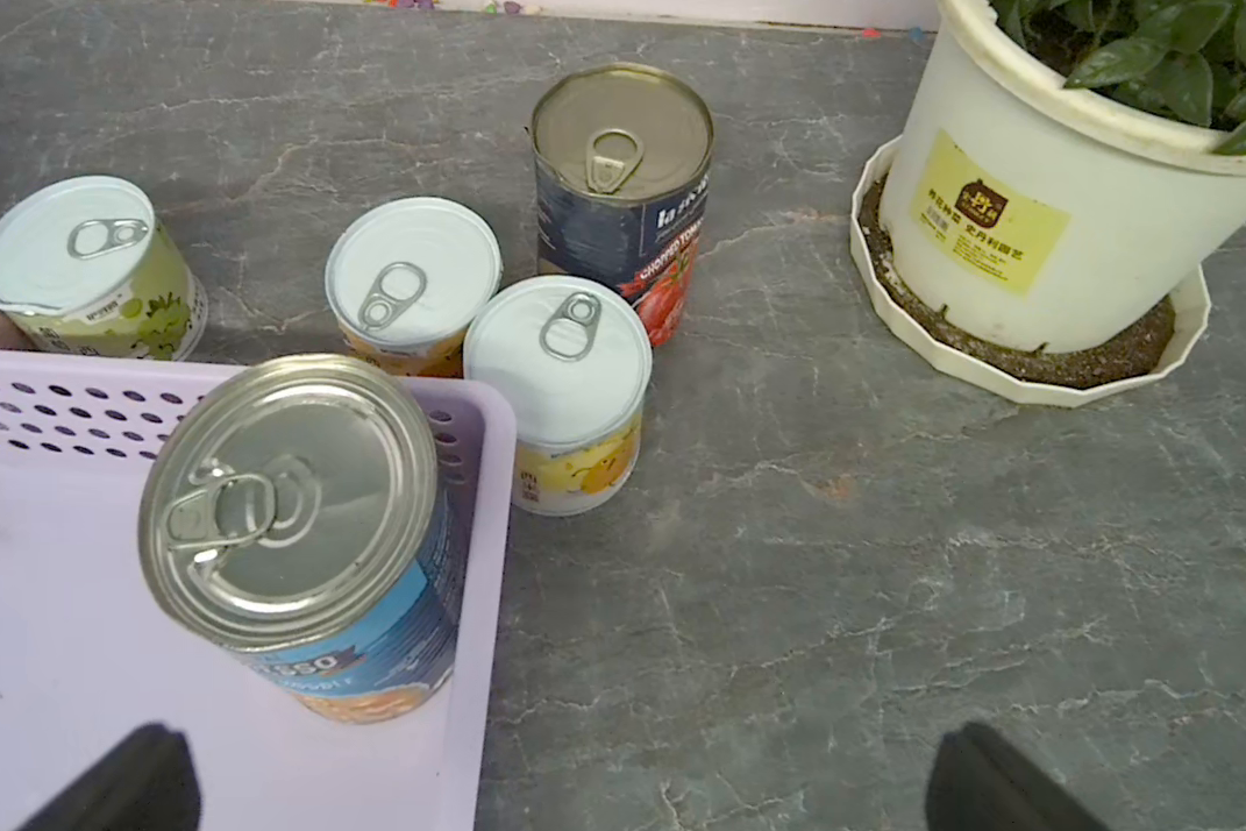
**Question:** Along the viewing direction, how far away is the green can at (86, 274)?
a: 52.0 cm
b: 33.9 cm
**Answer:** b

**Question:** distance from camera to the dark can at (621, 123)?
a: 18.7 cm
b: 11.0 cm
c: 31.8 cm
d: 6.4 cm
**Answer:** c

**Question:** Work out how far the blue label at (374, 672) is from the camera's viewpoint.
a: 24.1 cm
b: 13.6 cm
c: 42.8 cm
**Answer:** a

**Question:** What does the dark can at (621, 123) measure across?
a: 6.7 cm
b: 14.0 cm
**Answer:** a

